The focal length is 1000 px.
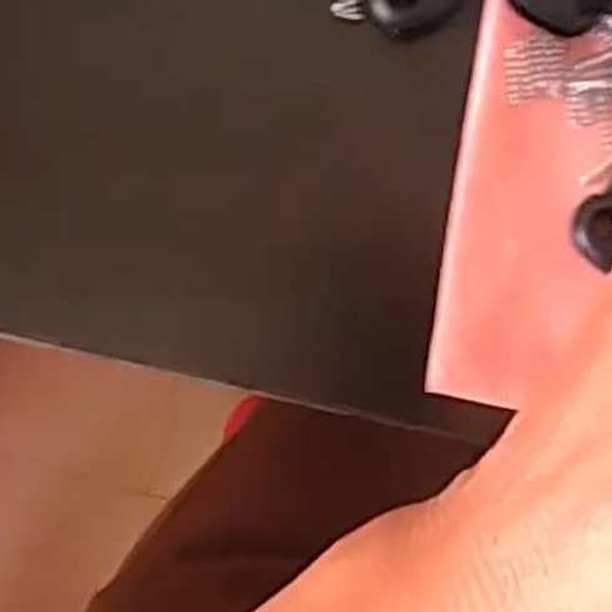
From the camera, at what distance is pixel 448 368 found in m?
0.19

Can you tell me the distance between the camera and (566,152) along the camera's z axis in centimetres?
19.7

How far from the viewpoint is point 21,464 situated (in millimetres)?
1070

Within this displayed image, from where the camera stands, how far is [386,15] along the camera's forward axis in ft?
0.65

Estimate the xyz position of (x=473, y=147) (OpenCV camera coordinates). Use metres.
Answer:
(0.034, -0.032, 0.196)

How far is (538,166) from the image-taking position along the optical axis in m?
0.20

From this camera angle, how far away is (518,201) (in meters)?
0.20

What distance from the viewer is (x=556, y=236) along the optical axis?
19.5cm

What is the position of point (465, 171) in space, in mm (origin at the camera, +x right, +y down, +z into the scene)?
(32, -27, 196)

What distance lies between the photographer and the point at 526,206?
0.644ft

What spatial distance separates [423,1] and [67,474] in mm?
963

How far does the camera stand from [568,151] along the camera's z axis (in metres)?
0.20

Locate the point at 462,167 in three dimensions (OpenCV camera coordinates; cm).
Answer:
(3.1, -2.8, 19.5)
